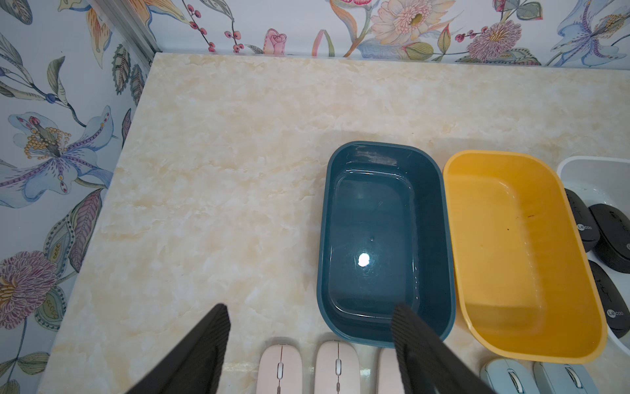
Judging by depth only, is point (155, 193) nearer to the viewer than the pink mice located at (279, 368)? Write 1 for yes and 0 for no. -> 0
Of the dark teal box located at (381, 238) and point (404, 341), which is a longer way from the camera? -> the dark teal box located at (381, 238)
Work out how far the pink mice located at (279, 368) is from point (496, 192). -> 41.4 centimeters
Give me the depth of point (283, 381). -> 26.5 centimeters
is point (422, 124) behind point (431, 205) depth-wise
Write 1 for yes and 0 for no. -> 1
